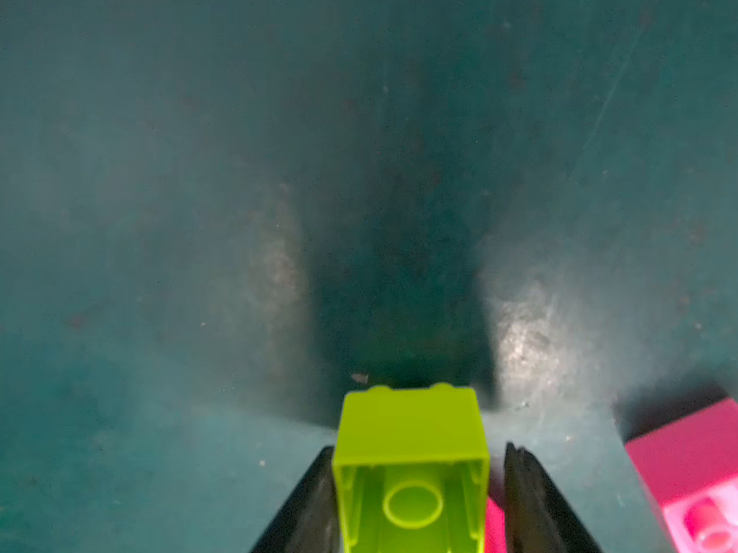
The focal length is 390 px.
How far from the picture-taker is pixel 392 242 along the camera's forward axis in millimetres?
85

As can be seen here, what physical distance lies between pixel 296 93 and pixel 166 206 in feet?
0.116

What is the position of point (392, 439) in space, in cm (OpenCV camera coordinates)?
(0.5, 3.0, 8.0)

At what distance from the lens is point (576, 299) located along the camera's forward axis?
0.086 meters

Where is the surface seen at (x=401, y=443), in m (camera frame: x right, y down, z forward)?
(0.007, 0.031, 0.079)

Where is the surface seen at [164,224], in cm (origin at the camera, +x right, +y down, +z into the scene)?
(-4.2, -1.1, 8.9)

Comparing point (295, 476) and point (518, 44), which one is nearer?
point (518, 44)

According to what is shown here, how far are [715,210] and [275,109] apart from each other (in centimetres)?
9.4

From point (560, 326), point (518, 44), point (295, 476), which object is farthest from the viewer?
point (295, 476)

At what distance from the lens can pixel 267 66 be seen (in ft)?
0.243

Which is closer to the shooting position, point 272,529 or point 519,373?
point 272,529

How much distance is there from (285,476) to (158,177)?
0.257ft

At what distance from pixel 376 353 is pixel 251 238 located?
0.123 ft

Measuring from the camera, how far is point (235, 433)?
110mm

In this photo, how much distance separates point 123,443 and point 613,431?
0.129 meters

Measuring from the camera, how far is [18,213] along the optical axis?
0.091 meters

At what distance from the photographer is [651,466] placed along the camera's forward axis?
0.093m

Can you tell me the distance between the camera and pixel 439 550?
0.084 m

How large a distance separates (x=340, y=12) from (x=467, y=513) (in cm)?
9.7

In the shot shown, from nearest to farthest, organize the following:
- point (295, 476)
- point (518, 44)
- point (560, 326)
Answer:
point (518, 44), point (560, 326), point (295, 476)

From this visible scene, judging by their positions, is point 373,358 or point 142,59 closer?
point 142,59

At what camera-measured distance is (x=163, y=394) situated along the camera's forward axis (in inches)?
4.20

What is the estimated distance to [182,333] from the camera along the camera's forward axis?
0.099 metres
